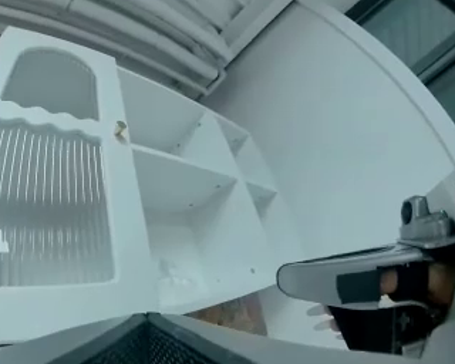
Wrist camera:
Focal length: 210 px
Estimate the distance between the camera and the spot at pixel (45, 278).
about 0.155 m
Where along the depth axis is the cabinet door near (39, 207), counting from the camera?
about 0.187 m
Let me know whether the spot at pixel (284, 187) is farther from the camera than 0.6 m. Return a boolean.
true
